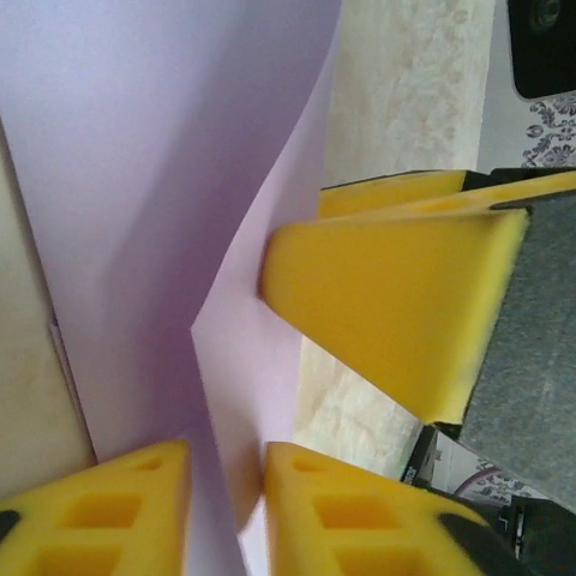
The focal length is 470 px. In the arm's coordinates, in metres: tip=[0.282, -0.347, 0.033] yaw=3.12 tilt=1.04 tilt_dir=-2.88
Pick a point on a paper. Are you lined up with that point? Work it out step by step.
Paper: pixel (150, 114)
Going straight down, the gripper lands at: (227, 464)
Gap right in the image ≈ -0.004 m
Gap up in the image ≈ 0.067 m
Image right, in the arm's axes = (cos(yaw), sin(yaw)) = (cos(3.12), sin(3.12)) = (-1.000, 0.022)
Image up, in the arm's axes = (-sin(yaw), cos(yaw)) = (-0.022, -1.000)
Move = gap right · image right + gap up · image up = -0.004 · (-1.000, 0.022) + 0.067 · (-0.022, -1.000) = (0.003, -0.067) m
Goal = tip + move = (0.282, -0.347) + (0.003, -0.067) = (0.285, -0.414) m
Length of the move = √(0.003² + (-0.067)²) = 0.067 m
Lined up (within 0.02 m)? 0.067 ≥ 0.02, so no
